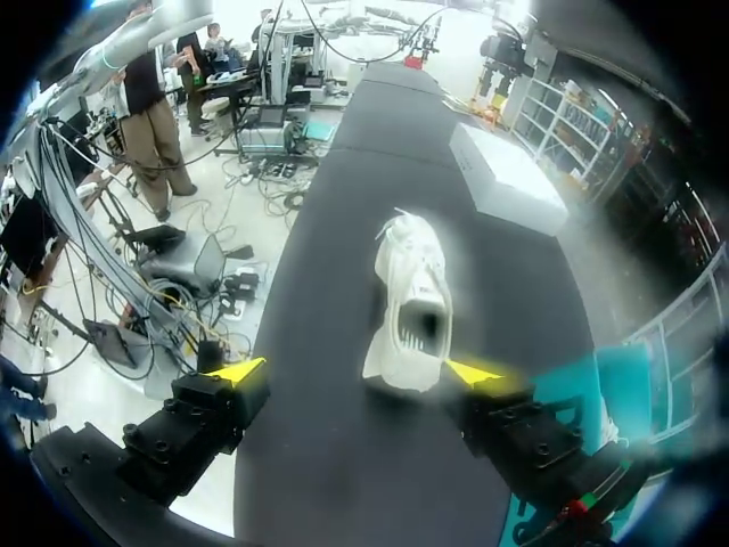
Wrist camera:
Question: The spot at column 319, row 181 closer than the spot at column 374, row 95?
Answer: Yes.

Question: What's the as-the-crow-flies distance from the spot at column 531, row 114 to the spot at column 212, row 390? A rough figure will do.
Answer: 5.70 metres.

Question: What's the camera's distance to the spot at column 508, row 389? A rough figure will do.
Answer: 0.07 metres.

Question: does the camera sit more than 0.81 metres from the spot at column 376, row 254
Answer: No.

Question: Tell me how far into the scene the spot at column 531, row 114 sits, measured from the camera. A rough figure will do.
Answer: 3.04 metres.

